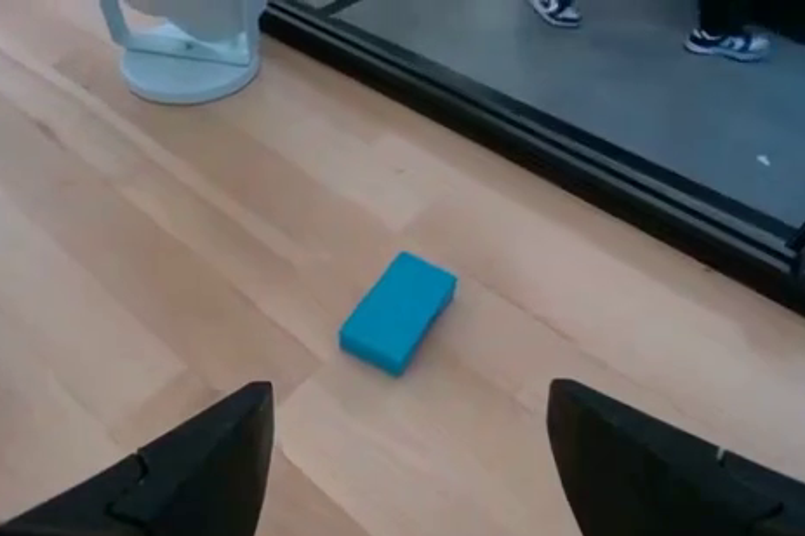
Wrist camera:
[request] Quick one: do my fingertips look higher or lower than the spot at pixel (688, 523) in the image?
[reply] Higher.
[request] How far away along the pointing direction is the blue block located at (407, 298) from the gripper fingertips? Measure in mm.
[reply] 172 mm.
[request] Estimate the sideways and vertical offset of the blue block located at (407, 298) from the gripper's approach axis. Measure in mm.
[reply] Right by 10 mm; down by 38 mm.
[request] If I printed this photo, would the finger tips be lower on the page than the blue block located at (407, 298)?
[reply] Yes.
